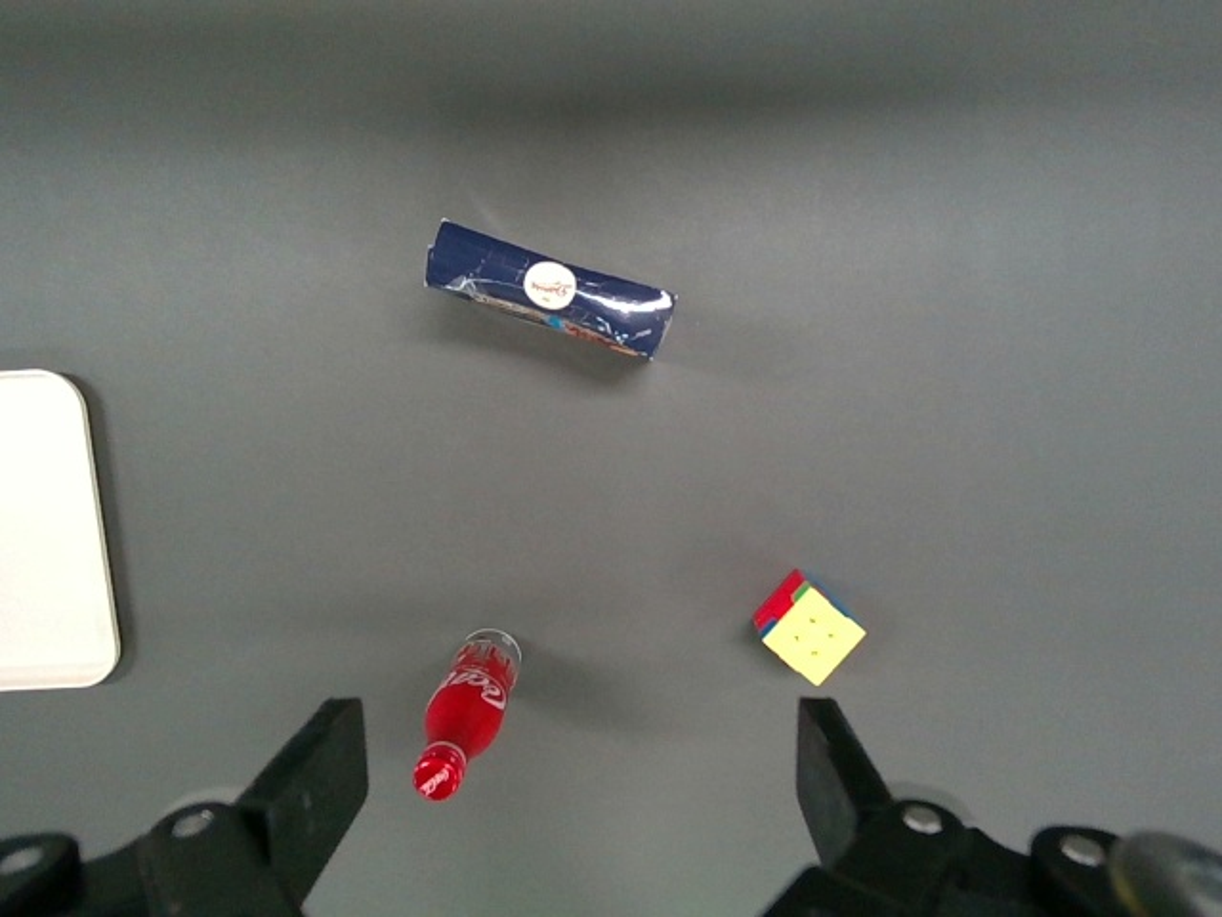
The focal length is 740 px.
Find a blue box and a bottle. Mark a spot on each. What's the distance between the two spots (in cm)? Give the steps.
Blue box: at (548, 291), depth ≈ 45.9 cm
Bottle: at (463, 717), depth ≈ 48.7 cm
Difference across the image ≈ 28.3 cm
Depth difference = 48.7 − 45.9 = 2.8 cm
Total distance = √(difference across the image² + depth difference²) = √(28.3² + 2.8²) = 28.4 cm
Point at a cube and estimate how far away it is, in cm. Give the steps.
Pixel: (808, 629)
Opposite edges: (768, 596), (843, 661)
Size in the image = √((843 − 768)² + (661 − 596)²) = 99 px
Physical size ≈ 7.5 cm
Depth = focal length × physical size ÷ size in the image = 740 × 7.5 ÷ 99 = 56.1 cm
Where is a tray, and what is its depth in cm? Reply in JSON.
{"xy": [48, 535], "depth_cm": 60.8}
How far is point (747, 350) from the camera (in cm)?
58.5
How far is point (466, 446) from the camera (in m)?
0.597
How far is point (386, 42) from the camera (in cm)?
55.9
